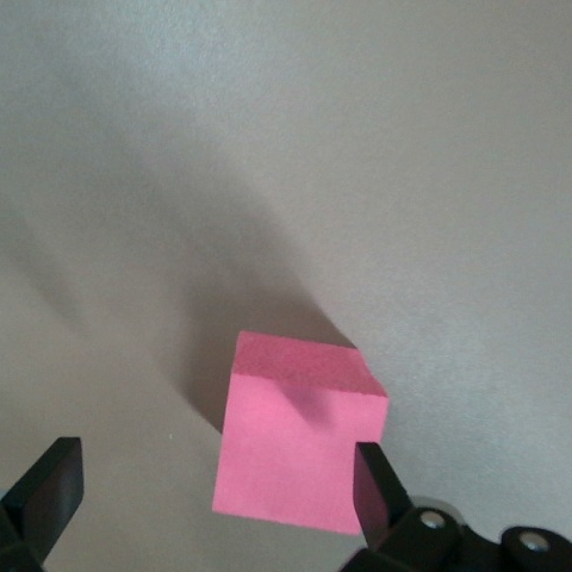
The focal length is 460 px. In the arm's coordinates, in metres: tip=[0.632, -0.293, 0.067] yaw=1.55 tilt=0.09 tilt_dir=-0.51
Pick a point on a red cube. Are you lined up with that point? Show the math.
Red cube: pixel (297, 447)
Going straight down, the gripper lands at: (222, 448)
Gap right in the image ~ 0.028 m
Gap up in the image ~ 0.002 m
Image right, in the arm's axes = (cos(yaw), sin(yaw)) = (cos(1.55), sin(1.55)) = (0.021, 1.000)
Image up, in the arm's axes = (-sin(yaw), cos(yaw)) = (-1.000, 0.021)
Move = gap right * image right + gap up * image up = 0.028 * (0.021, 1.000) + 0.002 * (-1.000, 0.021) = (-0.001, 0.028) m
New position = tip + move = (0.632, -0.293) + (-0.001, 0.028) = (0.631, -0.265) m
Length of the move = sqrt((-0.001)**2 + 0.028**2) = 0.028 m
Lined up (within 0.02 m)? 0.028 >= 0.02, so no
